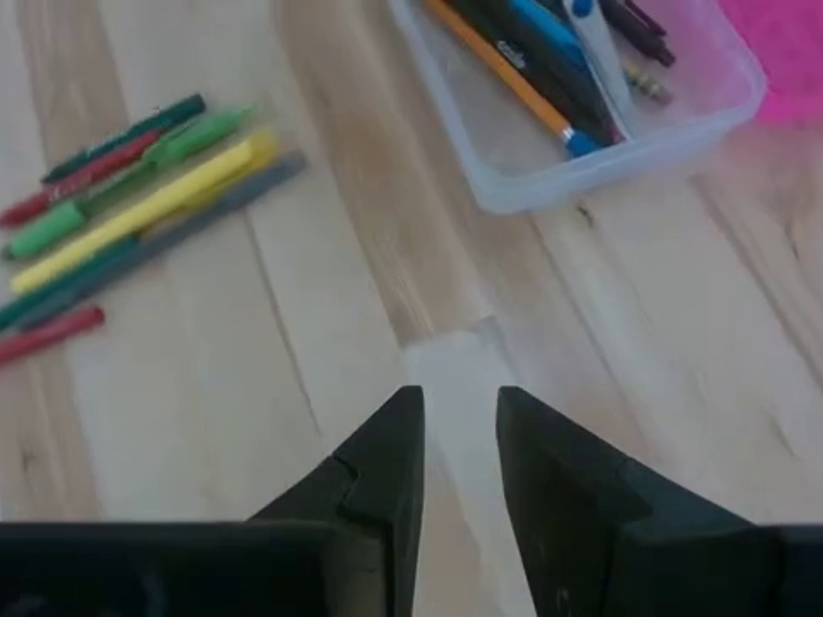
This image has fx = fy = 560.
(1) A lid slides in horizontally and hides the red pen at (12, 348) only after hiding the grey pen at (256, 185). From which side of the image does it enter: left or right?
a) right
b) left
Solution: a
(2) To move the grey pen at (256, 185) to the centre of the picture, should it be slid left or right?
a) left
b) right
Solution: b
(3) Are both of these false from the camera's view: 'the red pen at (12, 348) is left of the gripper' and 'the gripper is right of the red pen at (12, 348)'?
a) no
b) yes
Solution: a
